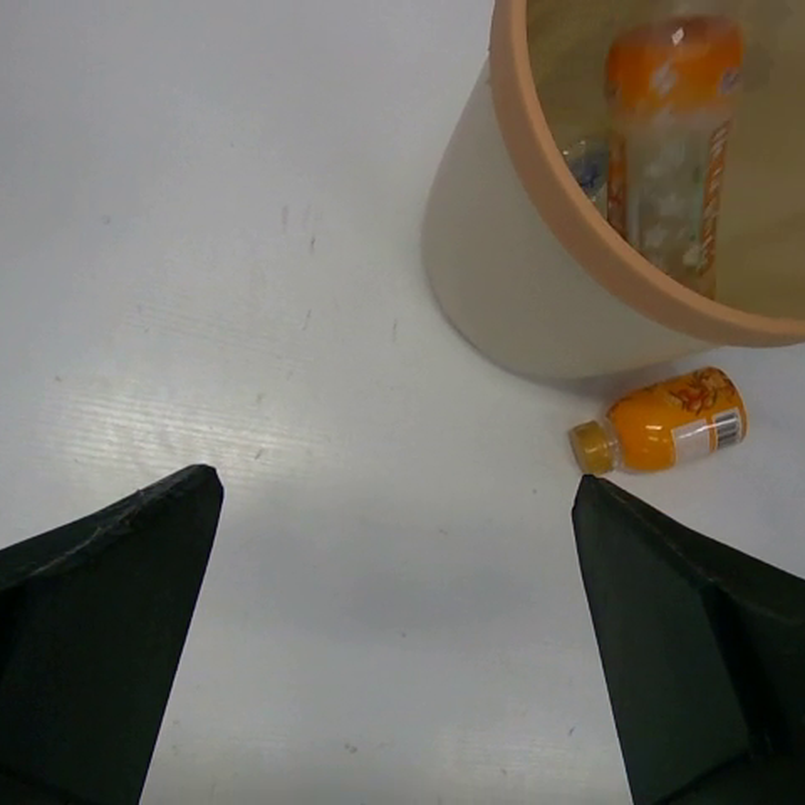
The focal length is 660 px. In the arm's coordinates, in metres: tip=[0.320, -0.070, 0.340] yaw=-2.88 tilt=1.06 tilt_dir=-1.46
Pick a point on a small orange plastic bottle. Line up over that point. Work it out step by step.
Small orange plastic bottle: pixel (664, 423)
Where the gripper would land: (299, 502)
Offset right in the image ≈ 0.243 m
Offset up in the image ≈ 0.055 m
Image right, in the arm's axes = (cos(yaw), sin(yaw)) = (cos(-2.88), sin(-2.88)) = (-0.966, -0.259)
Image up, in the arm's axes = (-sin(yaw), cos(yaw)) = (0.259, -0.966)
Move = offset right * image right + offset up * image up = 0.243 * (-0.966, -0.259) + 0.055 * (0.259, -0.966) = (-0.220, -0.116) m
New position = tip + move = (0.320, -0.070) + (-0.220, -0.116) = (0.100, -0.186) m
Distance to move = sqrt((-0.220)^2 + (-0.116)^2) = 0.249 m
Lined up to begin with (within 0.02 m)? 0.249 >= 0.02, so no
